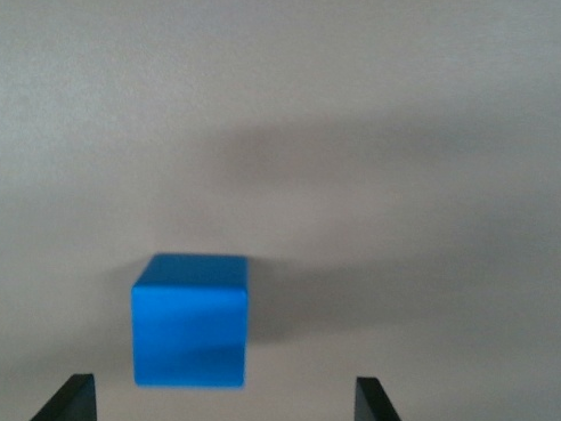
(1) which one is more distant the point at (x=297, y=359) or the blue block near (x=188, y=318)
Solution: the point at (x=297, y=359)
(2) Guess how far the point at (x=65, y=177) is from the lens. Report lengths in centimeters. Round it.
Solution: 21 cm
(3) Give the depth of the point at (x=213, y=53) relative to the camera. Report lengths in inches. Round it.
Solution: 8 in
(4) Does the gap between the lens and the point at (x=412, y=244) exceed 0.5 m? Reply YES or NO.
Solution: NO
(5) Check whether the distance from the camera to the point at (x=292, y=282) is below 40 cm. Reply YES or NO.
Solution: YES
